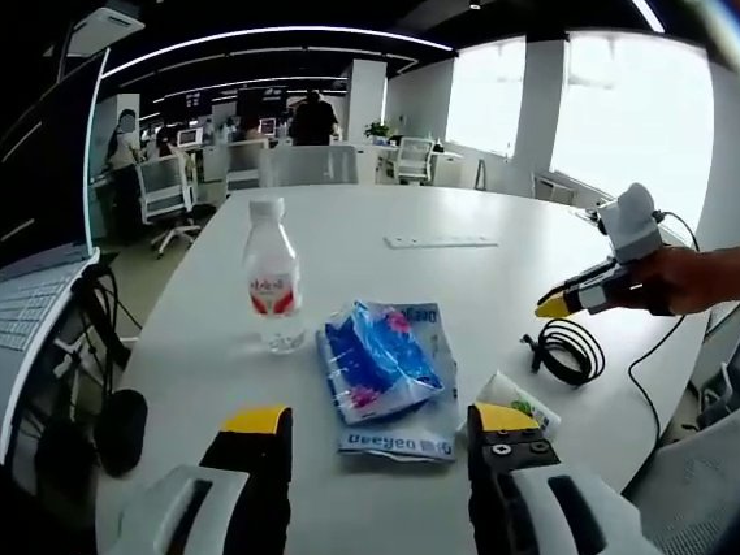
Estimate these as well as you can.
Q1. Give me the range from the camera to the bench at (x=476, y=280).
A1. Approximately 47.9 cm

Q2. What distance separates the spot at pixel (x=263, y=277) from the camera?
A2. Approximately 24.2 cm

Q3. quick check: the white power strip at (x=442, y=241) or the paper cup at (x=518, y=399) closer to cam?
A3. The paper cup

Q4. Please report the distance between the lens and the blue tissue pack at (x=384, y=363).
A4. Approximately 25.2 cm

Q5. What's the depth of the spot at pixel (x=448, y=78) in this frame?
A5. Approximately 384.9 cm

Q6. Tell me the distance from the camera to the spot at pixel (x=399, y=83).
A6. Approximately 561.8 cm

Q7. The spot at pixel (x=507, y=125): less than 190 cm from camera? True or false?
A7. False

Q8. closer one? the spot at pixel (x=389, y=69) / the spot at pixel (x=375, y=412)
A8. The spot at pixel (x=375, y=412)

